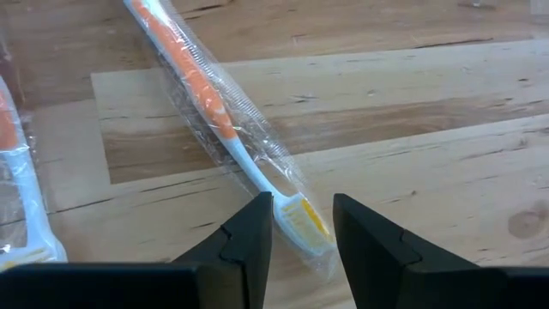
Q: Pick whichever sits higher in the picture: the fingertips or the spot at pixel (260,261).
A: the fingertips
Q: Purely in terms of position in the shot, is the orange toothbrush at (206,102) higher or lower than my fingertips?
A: higher
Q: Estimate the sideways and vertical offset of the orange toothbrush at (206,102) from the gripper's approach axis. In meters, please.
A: 0.038m to the left and 0.038m up
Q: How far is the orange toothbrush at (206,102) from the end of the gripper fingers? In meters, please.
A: approximately 0.055m
